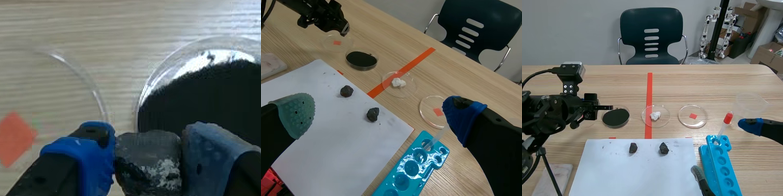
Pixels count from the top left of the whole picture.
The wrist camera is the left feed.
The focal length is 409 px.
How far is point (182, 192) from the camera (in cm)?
15.1
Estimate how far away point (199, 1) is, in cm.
20.8
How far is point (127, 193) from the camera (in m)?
0.15
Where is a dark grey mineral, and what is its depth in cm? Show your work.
Pixel: (146, 171)
Endpoints: (114, 166), (180, 166)
Size in pixels = 180 - 114 = 66 px
True size ~ 2.5 cm
Depth = focal length * true size / size in pixels = 409 * 2.5 / 66 = 15.5 cm
